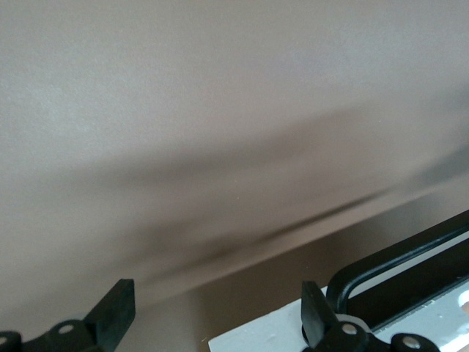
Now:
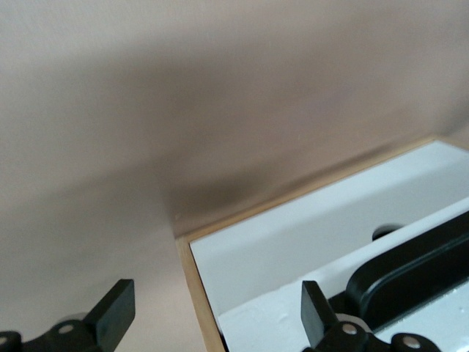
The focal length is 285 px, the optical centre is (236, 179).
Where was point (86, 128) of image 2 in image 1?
[142, 263]
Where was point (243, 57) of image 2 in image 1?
[262, 208]
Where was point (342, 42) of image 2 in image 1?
[336, 194]
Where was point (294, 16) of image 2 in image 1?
[299, 179]
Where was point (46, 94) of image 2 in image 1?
[119, 240]
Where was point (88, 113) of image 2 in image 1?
[146, 252]
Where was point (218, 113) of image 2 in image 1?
[242, 249]
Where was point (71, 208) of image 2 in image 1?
hidden
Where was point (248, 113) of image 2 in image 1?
[266, 248]
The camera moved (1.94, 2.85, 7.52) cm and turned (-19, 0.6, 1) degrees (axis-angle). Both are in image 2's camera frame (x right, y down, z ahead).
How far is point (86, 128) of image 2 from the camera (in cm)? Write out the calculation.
In image 1: (142, 263)
Lens distortion: small
Without the rotation = (142, 263) rotated by (19, -0.6, -1) degrees = (143, 168)
Parallax in x = 143 − 86 = 57 px
Pixels from centre = 143 − 236 = -93 px
Depth = (focal length × move right − pixels from centre × move ahead) / parallax = (285 × 1.94 − (-93) × 7.52) / 57 = (552.9 − (-699.36)) / 57 = 1252.26 / 57 = 22.0 cm
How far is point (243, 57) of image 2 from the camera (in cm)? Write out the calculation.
In image 1: (262, 208)
Lens distortion: small
Without the rotation = (262, 208) rotated by (19, -0.6, -1) degrees = (259, 112)
Parallax in y = 112 − 57 = 55 px
Pixels from centre = 112 − 179 = -67 px
Depth = (focal length × move down − pixels from centre × move ahead) / parallax = (285 × 2.85 − (-67) × 7.52) / 55 = (812.25 − (-503.84)) / 55 = 1316.09 / 55 = 23.9 cm
